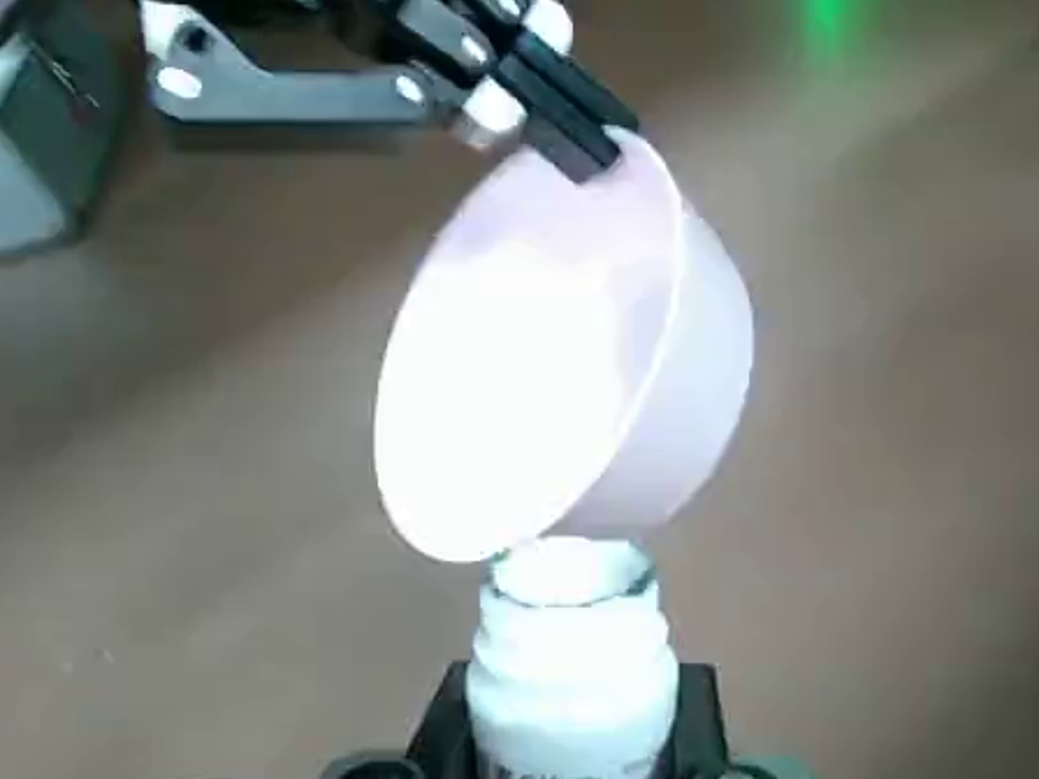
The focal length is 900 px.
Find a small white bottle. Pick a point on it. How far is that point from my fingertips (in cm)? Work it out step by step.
Where the fingertips would meet: at (585, 708), depth ≈ 15.6 cm
Small white bottle: at (574, 671), depth ≈ 12.3 cm
Ahead = object depth - fingertip depth = 12.3 - 15.6 = -3.3 cm
Right of the fingertips ≈ 0.0 cm
Down from the fingertips ≈ -1.6 cm
Straight-line distance = √(ahead² + right² + down²) = √((-3.3)² + 0.0² + (-1.6)²) = 3.7 cm
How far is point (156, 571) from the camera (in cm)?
54.3
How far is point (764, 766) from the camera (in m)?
0.117
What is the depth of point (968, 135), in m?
0.649
